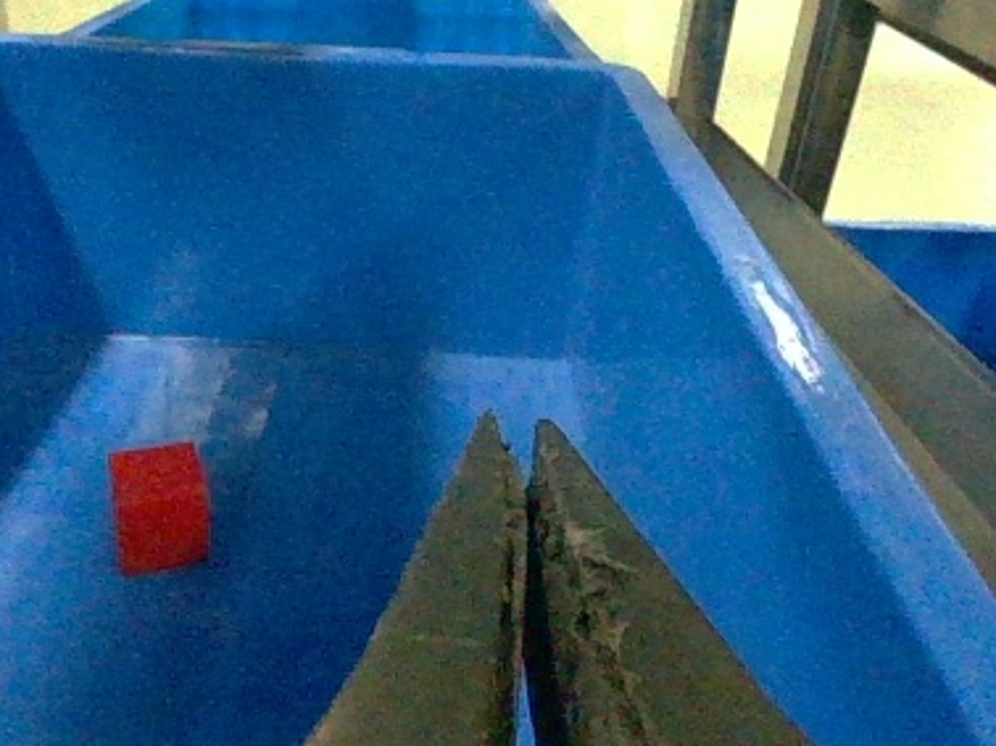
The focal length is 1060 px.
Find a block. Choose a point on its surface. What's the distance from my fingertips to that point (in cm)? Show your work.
Where the fingertips would meet: at (514, 459), depth ≈ 10.1 cm
Block: at (159, 504), depth ≈ 41.1 cm
Ahead = object depth − fingertip depth = 41.1 − 10.1 = 31.0 cm
Right of the fingertips ≈ -11.0 cm
Down from the fingertips ≈ 8.8 cm
Straight-line distance = √(ahead² + right² + down²) = √(31.0² + (-11.0)² + 8.8²) = 34.1 cm
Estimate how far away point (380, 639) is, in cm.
7.2
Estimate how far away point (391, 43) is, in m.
0.960
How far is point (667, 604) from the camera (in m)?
0.075
